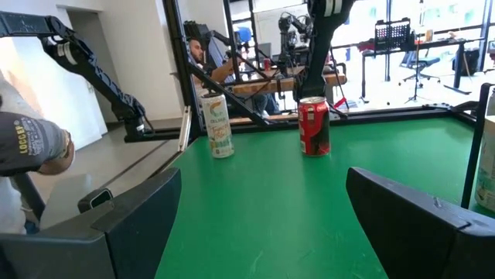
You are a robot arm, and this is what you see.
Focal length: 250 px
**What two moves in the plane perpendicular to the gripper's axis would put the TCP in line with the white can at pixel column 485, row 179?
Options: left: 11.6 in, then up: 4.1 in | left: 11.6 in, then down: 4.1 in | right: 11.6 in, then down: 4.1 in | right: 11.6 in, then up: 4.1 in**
right: 11.6 in, then down: 4.1 in

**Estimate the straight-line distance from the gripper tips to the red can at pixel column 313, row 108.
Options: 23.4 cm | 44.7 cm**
44.7 cm

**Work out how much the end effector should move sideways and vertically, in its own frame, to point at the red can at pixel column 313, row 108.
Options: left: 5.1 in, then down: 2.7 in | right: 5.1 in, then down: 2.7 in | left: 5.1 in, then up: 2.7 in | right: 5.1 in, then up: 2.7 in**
right: 5.1 in, then down: 2.7 in

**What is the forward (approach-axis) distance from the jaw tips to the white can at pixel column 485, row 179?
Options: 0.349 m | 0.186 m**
0.186 m

